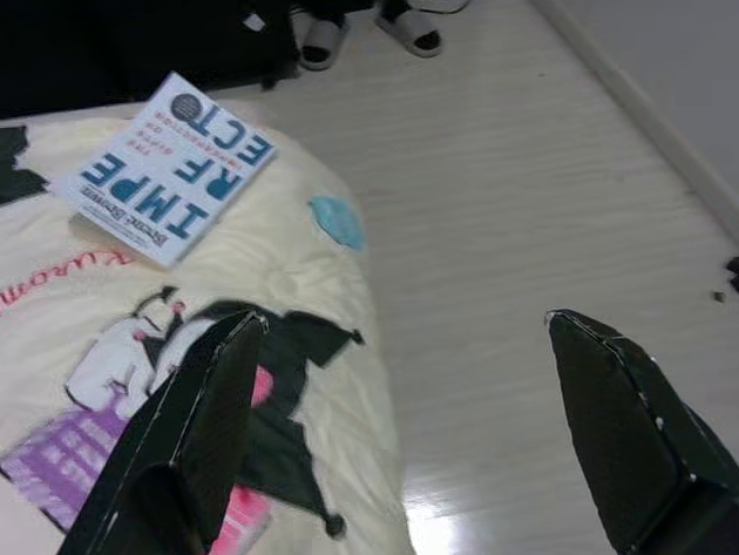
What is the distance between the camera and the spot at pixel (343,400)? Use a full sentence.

Looking through the camera, the spot at pixel (343,400) is about 0.388 m away.

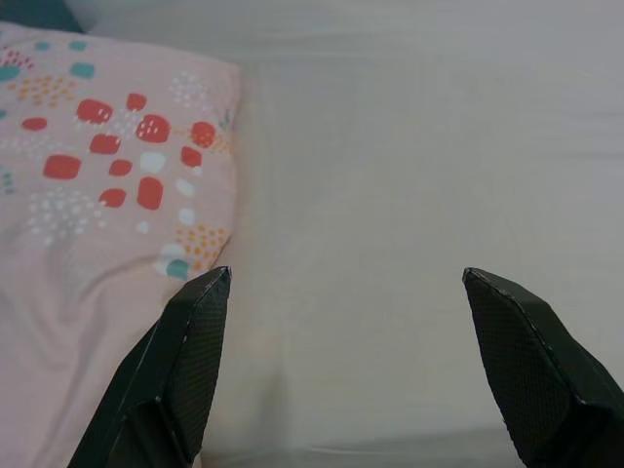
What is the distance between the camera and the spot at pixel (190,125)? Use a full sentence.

Looking through the camera, the spot at pixel (190,125) is about 0.469 m away.

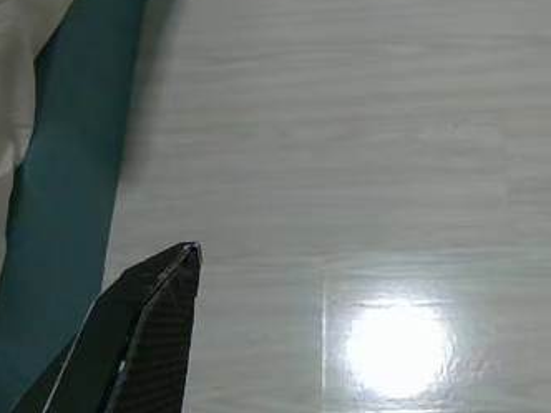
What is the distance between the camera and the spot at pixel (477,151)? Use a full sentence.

Looking through the camera, the spot at pixel (477,151) is about 0.876 m away.

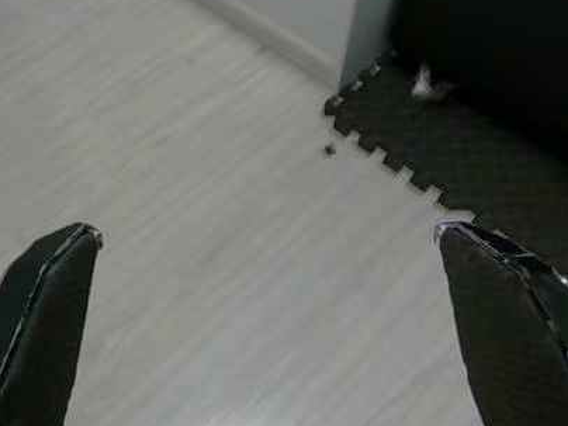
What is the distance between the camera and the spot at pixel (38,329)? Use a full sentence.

Looking through the camera, the spot at pixel (38,329) is about 0.077 m away.

